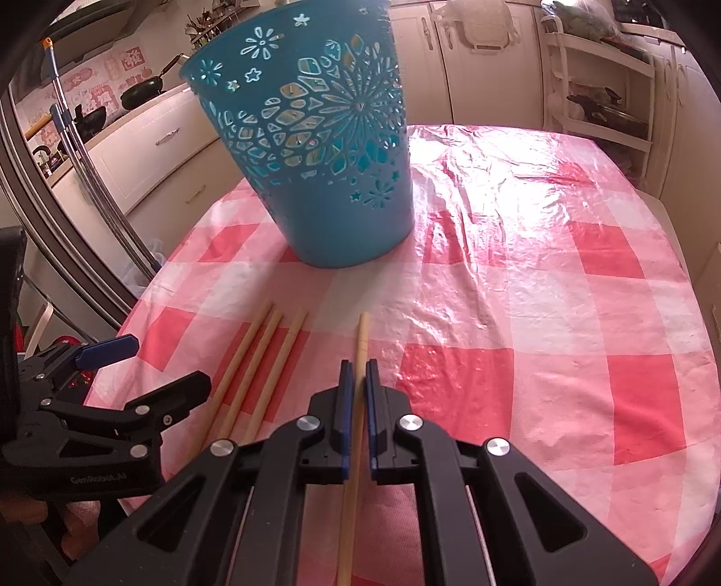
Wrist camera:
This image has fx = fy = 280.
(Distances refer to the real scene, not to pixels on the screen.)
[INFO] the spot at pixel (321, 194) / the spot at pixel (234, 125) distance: 6 centimetres
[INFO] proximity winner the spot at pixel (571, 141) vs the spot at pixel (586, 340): the spot at pixel (586, 340)
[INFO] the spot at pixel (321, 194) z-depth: 14 centimetres
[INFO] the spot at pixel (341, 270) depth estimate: 18 centimetres
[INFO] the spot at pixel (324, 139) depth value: 11 centimetres
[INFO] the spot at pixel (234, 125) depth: 11 centimetres
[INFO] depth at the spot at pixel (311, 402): 9 centimetres
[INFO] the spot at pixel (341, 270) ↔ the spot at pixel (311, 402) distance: 11 centimetres
